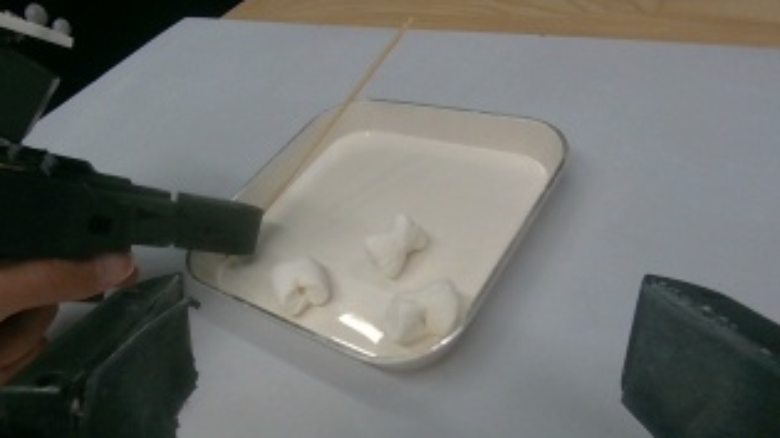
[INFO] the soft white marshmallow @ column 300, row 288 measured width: 0.023 metres
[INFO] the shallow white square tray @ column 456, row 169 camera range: 0.278 metres
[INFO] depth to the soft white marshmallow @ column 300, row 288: 0.238 metres
